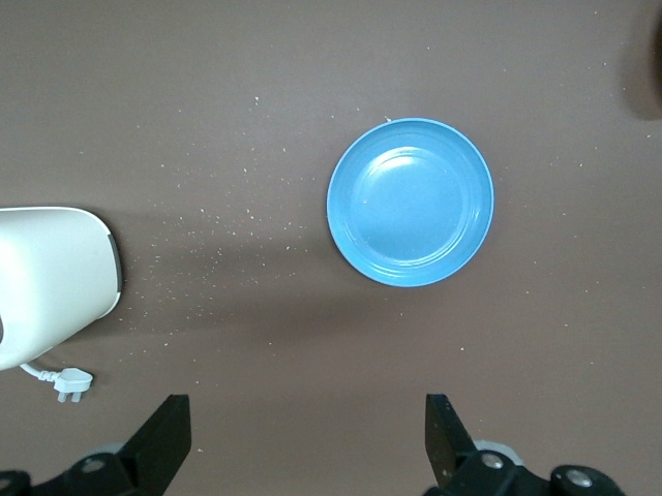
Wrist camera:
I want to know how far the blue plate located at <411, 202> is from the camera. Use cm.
48.8 cm
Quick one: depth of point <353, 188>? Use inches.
18.7 in
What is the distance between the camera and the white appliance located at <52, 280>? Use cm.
34.7 cm
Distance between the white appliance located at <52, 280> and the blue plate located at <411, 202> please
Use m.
0.378 m
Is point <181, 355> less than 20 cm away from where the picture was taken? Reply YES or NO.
NO
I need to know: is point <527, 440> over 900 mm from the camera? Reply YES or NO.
NO
